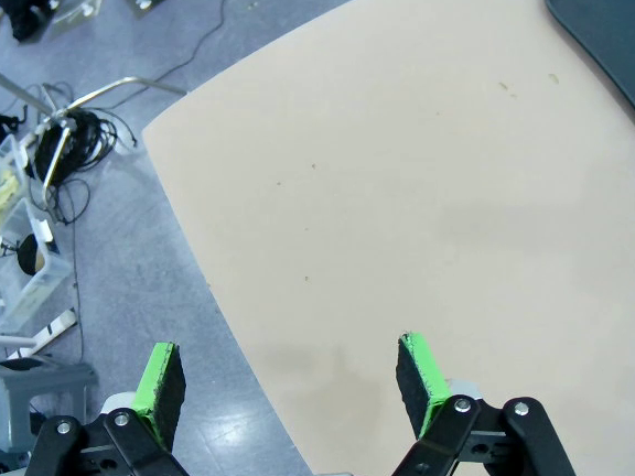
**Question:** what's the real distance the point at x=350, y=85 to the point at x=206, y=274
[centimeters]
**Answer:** About 21.8 cm

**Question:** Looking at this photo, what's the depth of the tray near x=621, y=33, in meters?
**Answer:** About 0.307 m

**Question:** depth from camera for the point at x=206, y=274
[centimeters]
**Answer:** About 34.5 cm

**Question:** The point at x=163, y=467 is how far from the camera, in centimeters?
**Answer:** About 7.5 cm

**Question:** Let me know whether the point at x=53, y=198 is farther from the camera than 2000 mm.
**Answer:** No

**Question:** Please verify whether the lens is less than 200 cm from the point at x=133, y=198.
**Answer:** Yes

